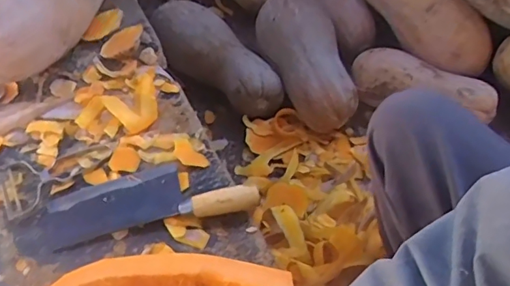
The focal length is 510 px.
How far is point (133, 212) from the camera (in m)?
0.619
